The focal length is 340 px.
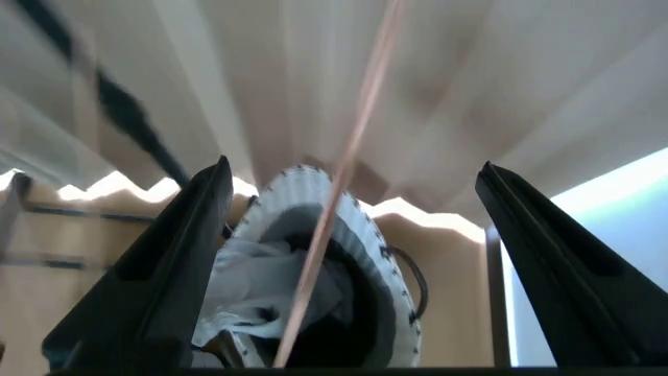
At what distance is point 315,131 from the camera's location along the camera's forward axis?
720 mm

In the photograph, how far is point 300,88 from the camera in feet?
1.911

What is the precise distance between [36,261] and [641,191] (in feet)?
4.891

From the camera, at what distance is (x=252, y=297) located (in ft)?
1.827

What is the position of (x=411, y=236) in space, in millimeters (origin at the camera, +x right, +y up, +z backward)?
(268, -159, -1140)

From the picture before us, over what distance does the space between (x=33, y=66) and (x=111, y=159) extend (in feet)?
1.284

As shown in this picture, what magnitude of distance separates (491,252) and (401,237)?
30.5 cm

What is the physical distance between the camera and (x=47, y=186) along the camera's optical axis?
986 mm

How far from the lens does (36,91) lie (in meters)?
0.561

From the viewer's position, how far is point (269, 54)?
50.2cm

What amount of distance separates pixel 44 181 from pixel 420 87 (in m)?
1.066

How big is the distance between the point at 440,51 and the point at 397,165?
0.399m

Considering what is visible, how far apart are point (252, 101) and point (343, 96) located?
16.7 centimetres

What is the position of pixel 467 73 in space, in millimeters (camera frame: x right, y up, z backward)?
(218, 187, -545)

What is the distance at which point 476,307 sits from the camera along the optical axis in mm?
1098

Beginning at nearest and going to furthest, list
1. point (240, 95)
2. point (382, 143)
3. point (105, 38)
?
point (105, 38), point (240, 95), point (382, 143)

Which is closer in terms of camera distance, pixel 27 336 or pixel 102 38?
pixel 102 38

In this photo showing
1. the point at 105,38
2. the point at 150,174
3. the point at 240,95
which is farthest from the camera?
the point at 150,174

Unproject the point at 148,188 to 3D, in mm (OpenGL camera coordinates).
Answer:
(-559, 2, -1024)

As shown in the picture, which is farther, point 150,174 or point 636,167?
point 150,174

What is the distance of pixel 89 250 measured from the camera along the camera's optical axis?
3.196 ft

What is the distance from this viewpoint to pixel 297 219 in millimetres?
823
